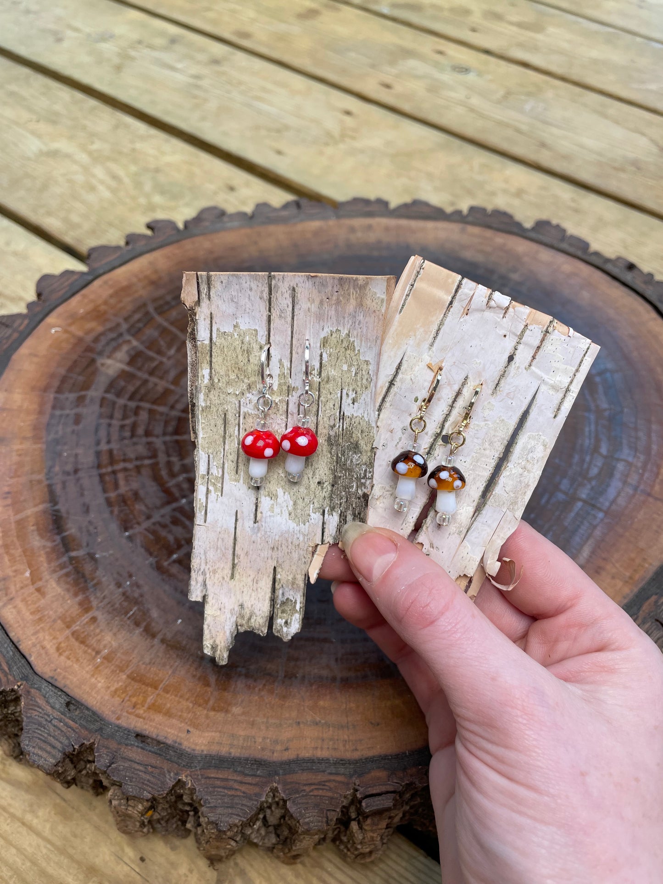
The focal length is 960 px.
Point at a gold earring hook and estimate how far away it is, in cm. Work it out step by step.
Location: (426, 401)
Opposite edges: (414, 443), (440, 363)
Apparent size = sqrt((440 - 414)^2 + (443 - 363)^2) = 84 px
Physical size ≈ 2.1 cm
Distance = focal length * physical size / apparent size = 960 * 2.1 / 84 = 24.0 cm
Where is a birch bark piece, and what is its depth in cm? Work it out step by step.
Location: (225, 408)
Opposite edges: (225, 660), (299, 276)
Apparent size = sqrt((299 - 225)^2 + (660 - 276)^2) = 391 px
Physical size ≈ 9.8 cm
Distance = focal length * physical size / apparent size = 960 * 9.8 / 391 = 24.1 cm
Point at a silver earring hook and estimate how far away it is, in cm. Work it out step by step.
Location: (265, 381)
Opposite edges: (264, 417), (268, 342)
Apparent size = sqrt((268 - 264)^2 + (417 - 342)^2) = 75 px
Physical size ≈ 1.9 cm
Distance = focal length * physical size / apparent size = 960 * 1.9 / 75 = 24.3 cm
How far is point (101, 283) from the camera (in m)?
0.311
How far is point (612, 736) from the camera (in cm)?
20.0
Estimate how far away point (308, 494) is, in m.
0.241
